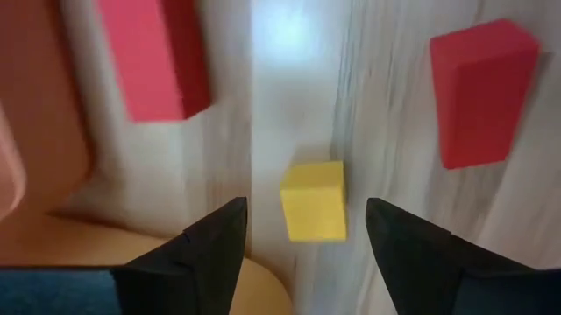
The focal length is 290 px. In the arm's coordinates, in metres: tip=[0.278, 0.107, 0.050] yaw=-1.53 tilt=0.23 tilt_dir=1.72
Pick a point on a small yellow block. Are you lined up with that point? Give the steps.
Small yellow block: pixel (313, 200)
Going straight down, the gripper lands at: (317, 179)
Offset right in the picture ≈ -0.001 m
Offset up in the picture ≈ -0.009 m
Picture right, in the arm's axes = (cos(yaw), sin(yaw)) = (cos(-1.53), sin(-1.53)) = (0.041, -0.999)
Picture up, in the arm's axes = (-sin(yaw), cos(yaw)) = (0.999, 0.041)
Move = offset right · picture right + offset up · picture up = -0.001 · (0.041, -0.999) + (-0.009) · (0.999, 0.041) = (-0.009, 0.001) m
Target = tip + move = (0.278, 0.107) + (-0.009, 0.001) = (0.269, 0.108) m
Distance to move = √((-0.009)² + 0.001²) = 0.009 m
Lined up (within 0.02 m)? 0.009 < 0.02, so yes
